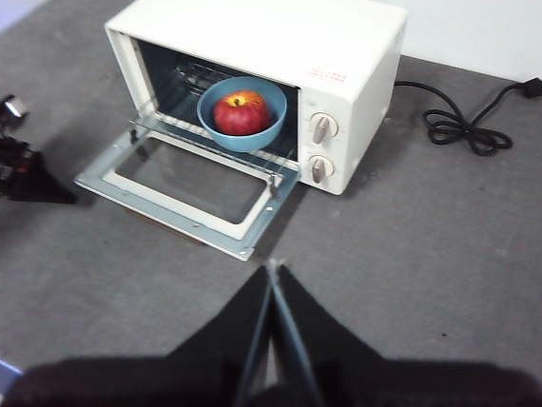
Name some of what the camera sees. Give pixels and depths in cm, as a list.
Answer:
- bowl [268,136]: 55.8 cm
- apple [240,112]: 54.8 cm
- oven [266,23]: 56.0 cm

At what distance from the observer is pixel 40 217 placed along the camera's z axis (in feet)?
2.098

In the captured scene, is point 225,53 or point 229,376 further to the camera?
point 225,53

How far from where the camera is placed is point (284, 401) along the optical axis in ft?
0.330

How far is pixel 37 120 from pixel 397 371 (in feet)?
2.766

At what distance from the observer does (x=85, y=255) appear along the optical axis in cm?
59.9

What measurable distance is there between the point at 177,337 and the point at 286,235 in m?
0.197

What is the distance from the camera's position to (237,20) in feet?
1.857

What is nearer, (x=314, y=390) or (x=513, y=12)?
(x=314, y=390)

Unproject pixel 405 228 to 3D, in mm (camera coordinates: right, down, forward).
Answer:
(190, 36, 606)

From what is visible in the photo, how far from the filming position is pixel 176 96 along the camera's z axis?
2.109 feet

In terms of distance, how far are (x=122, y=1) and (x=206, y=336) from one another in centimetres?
108.7

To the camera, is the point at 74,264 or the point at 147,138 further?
the point at 147,138

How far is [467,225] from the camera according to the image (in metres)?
0.605

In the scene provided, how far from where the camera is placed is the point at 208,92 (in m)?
0.588

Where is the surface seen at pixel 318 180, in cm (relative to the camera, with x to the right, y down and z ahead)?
(6.4, -3.2, 58.5)

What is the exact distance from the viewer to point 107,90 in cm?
80.6

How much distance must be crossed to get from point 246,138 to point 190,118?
16.3 centimetres
